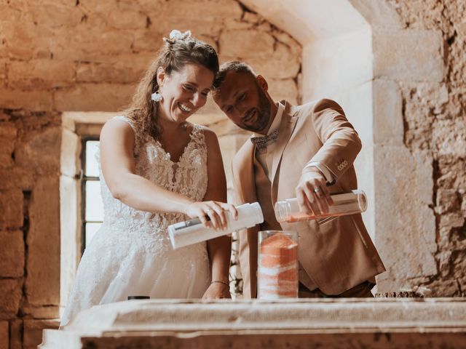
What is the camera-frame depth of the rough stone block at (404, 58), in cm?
361.7
